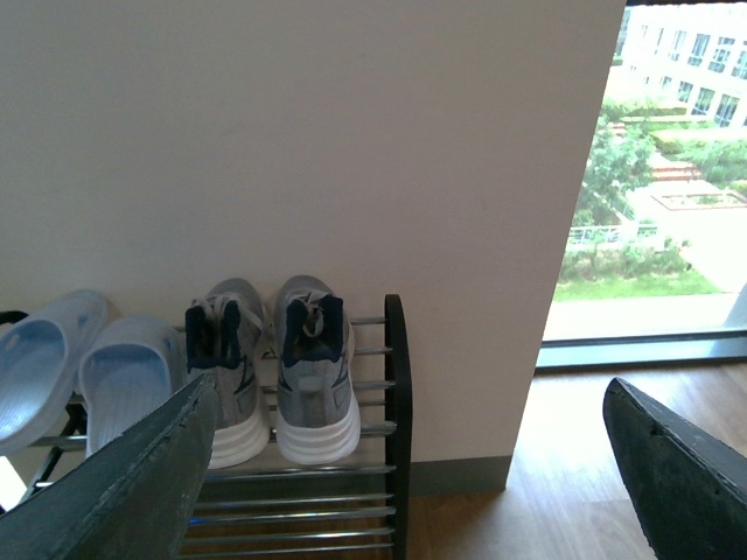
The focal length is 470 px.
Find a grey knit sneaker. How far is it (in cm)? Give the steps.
Location: (318, 426)
Edges: (279, 371), (349, 369)
Apparent size = √((349 − 279)² + (371 − 369)²) = 70 px
Real size ≈ 6.8 cm
Distance = focal length × real size / apparent size = 470 × 6.8 / 70 = 45.7 cm
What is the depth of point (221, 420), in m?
0.478
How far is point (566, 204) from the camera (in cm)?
59.9
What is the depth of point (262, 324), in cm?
53.2
